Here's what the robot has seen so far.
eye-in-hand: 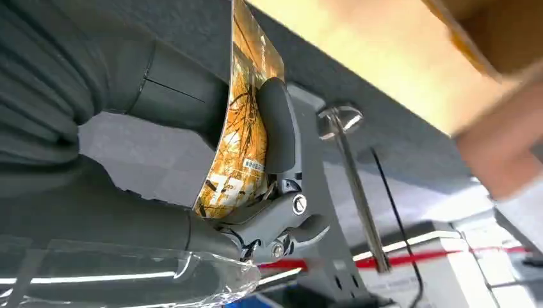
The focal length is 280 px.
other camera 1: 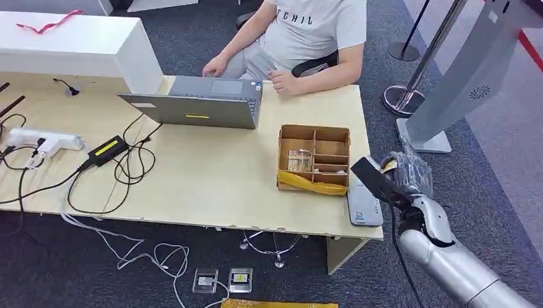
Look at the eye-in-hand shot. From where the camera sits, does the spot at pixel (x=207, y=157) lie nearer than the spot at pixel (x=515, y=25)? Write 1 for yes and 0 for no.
0

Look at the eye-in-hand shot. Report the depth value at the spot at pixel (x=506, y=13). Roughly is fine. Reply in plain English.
Estimated at 17 centimetres.

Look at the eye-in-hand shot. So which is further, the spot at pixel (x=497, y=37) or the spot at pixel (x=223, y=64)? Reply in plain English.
The spot at pixel (x=223, y=64), by depth.

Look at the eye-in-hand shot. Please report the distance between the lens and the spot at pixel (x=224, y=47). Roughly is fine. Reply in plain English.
The spot at pixel (x=224, y=47) sits about 113 centimetres away.

